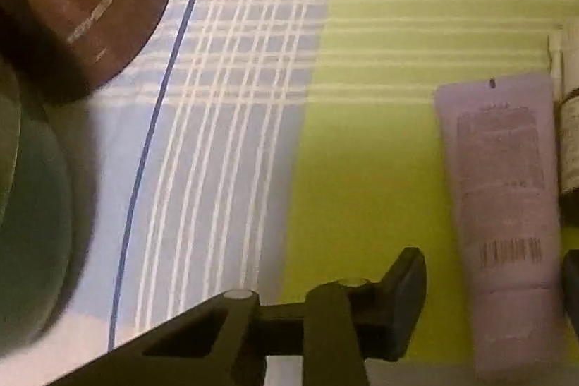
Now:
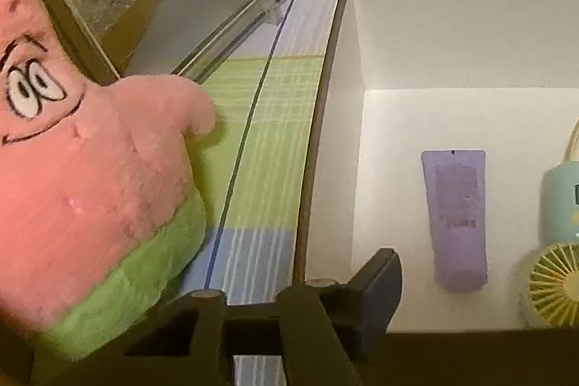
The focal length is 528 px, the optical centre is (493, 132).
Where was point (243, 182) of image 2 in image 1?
out of view
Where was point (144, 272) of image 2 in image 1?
out of view
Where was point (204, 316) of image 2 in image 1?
on the gripper
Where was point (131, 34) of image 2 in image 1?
out of view
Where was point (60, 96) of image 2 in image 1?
out of view
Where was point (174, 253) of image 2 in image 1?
out of view
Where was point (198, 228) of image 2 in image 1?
out of view
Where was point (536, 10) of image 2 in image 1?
out of view
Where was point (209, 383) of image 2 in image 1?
on the gripper
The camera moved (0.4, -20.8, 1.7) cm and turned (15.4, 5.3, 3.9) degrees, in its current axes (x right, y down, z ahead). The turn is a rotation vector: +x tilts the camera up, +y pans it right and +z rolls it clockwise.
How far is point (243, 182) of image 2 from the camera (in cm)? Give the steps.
Match in image 1: out of view, so can't triangulate
Estimated depth ≈ 34.8 cm
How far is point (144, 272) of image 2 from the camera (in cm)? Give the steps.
Match in image 1: out of view, so can't triangulate
Estimated depth ≈ 22.5 cm
